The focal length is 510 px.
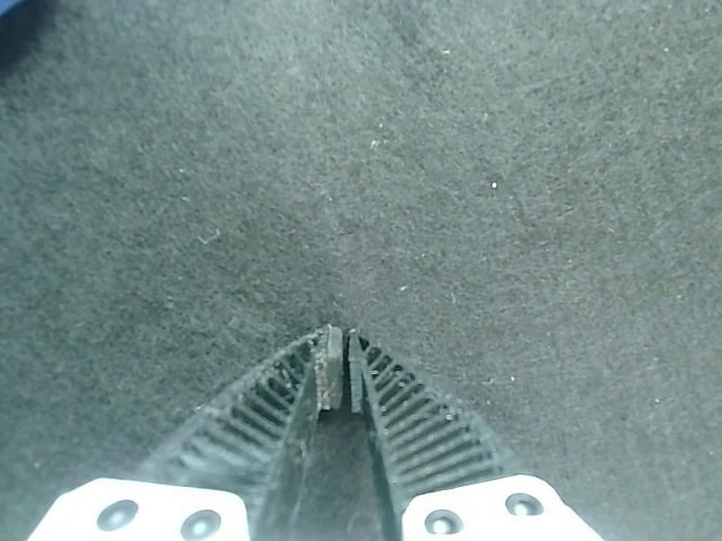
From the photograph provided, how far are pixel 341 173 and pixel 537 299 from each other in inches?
2.46

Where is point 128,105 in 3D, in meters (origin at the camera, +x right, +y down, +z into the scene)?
(-0.062, -0.042, 0.129)

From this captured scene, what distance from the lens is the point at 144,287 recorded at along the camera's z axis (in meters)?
0.130

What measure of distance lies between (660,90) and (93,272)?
14.9cm

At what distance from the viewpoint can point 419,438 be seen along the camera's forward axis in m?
0.097

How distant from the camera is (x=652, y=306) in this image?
0.132 meters

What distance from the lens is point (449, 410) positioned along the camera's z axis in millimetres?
103

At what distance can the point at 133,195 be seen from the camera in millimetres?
130

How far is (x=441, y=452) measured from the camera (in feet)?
0.309

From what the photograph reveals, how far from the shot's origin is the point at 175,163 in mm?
130

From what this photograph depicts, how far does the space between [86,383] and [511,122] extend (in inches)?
5.00

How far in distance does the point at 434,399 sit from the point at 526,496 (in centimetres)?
2.8

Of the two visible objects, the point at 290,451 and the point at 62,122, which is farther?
the point at 62,122

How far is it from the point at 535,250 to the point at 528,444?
0.172 ft

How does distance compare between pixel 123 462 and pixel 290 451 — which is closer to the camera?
pixel 290 451

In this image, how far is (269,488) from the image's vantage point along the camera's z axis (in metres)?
0.087

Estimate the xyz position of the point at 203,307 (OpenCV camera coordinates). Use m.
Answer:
(-0.044, 0.009, 0.131)

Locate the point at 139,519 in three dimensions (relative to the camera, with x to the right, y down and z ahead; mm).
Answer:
(-35, 37, 75)

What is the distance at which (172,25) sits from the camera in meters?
0.129

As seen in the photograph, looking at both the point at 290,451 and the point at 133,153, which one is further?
the point at 133,153

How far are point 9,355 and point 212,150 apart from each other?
0.240 feet
